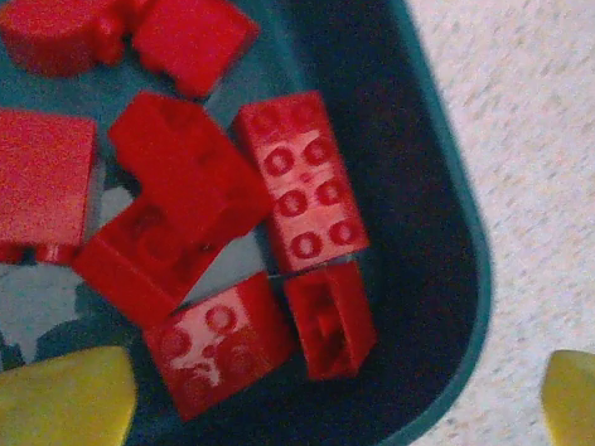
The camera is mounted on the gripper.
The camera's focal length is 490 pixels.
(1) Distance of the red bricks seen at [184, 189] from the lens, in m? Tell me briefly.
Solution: In camera coordinates, the red bricks seen at [184, 189] has a depth of 0.151 m.
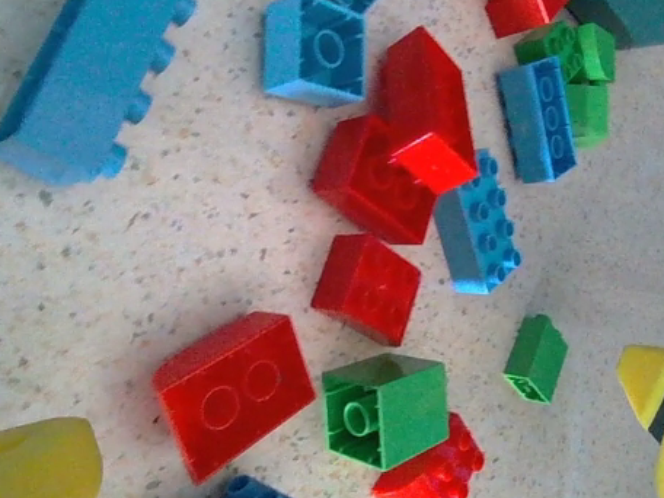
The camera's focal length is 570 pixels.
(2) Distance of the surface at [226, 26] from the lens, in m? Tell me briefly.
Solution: In camera coordinates, the surface at [226, 26] has a depth of 0.196 m.
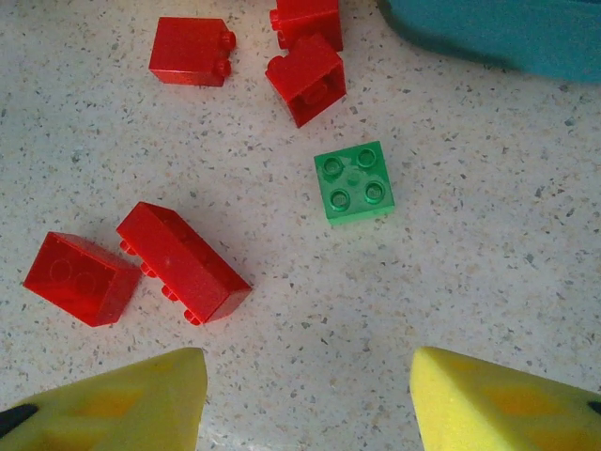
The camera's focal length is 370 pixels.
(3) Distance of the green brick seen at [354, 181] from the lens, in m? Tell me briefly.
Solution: In camera coordinates, the green brick seen at [354, 181] has a depth of 0.168 m.
